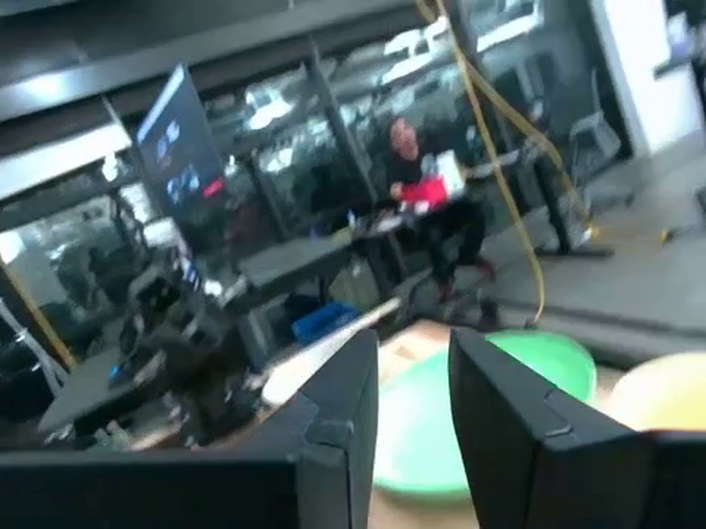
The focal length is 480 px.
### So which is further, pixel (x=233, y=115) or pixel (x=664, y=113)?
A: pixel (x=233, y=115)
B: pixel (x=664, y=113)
B

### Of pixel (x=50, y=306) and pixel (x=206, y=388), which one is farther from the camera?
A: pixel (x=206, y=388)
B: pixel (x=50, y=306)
B

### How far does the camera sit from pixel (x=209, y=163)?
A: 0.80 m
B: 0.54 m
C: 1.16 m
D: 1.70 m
C

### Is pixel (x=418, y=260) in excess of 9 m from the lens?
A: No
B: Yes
A

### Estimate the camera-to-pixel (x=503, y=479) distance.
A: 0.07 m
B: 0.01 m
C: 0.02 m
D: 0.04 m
A

